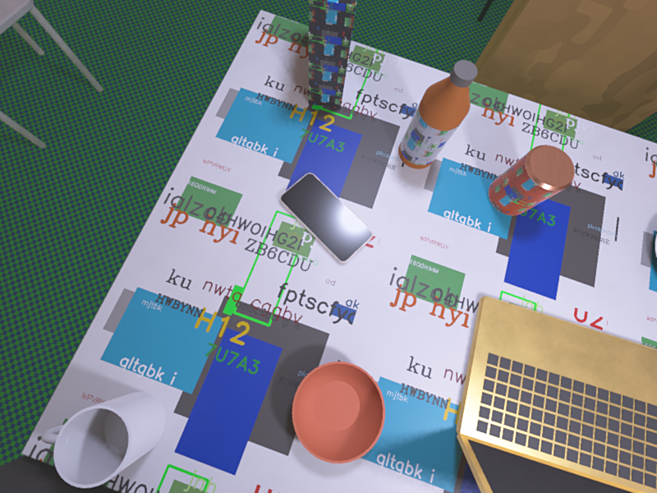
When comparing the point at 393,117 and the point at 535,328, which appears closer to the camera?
the point at 535,328

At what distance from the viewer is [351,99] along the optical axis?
2.024ft

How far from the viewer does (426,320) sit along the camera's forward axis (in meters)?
0.519

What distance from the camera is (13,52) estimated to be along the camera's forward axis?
1663mm

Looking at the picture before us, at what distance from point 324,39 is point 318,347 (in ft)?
1.472

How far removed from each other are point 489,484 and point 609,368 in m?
0.284

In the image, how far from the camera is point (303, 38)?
0.647 m

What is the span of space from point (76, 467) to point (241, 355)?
0.703 feet

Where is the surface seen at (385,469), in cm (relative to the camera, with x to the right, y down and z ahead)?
(8.0, 31.1, 46.2)

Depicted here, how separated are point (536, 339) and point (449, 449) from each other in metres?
0.211

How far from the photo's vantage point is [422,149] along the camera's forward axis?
1.740 ft

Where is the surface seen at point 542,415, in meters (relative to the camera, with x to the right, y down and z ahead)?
(0.311, 0.245, 0.481)

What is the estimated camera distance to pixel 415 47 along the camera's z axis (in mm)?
1830

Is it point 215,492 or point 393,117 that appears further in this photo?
point 393,117

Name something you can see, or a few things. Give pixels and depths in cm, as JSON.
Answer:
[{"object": "phone", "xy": [326, 218], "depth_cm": 54.4}, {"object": "mug", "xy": [106, 438], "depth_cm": 44.7}, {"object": "bottle", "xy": [438, 117], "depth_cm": 45.7}, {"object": "laptop", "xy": [557, 406], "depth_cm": 48.6}]

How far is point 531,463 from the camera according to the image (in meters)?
0.449

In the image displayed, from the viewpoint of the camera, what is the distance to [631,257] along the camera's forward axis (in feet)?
1.865

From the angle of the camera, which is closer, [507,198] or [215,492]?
[215,492]
